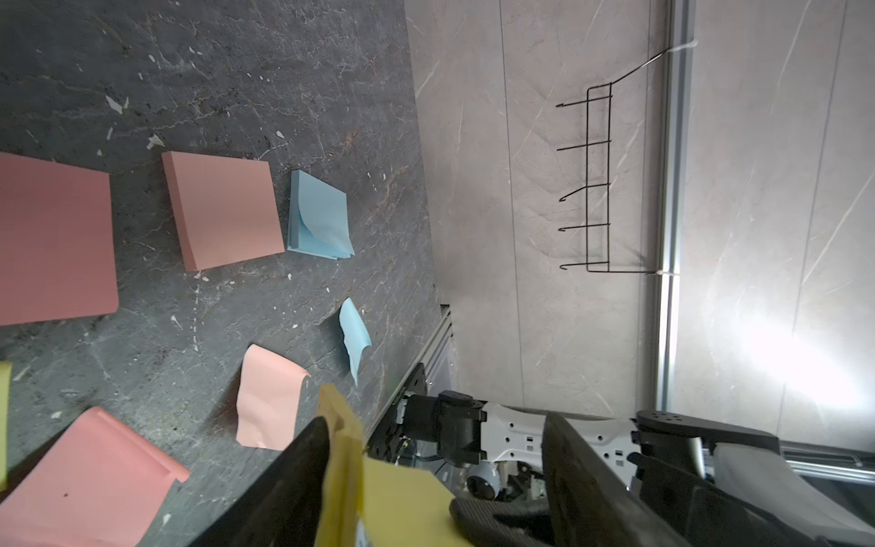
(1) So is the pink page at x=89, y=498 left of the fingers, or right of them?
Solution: left
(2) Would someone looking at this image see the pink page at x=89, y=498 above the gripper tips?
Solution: No.
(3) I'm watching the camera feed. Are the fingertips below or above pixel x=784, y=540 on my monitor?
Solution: Above.
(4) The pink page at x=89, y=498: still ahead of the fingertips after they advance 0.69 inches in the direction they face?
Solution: Yes.
